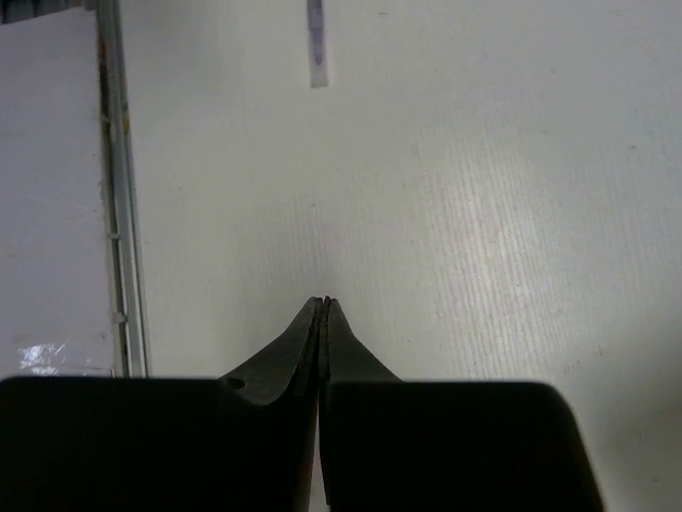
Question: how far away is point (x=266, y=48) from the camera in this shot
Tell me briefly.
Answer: Its depth is about 0.306 m.

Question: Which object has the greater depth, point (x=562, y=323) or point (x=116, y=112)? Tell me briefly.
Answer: Point (x=116, y=112) is deeper.

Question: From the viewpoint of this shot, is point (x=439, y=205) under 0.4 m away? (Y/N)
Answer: Y

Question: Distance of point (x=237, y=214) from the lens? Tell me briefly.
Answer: About 0.298 m.

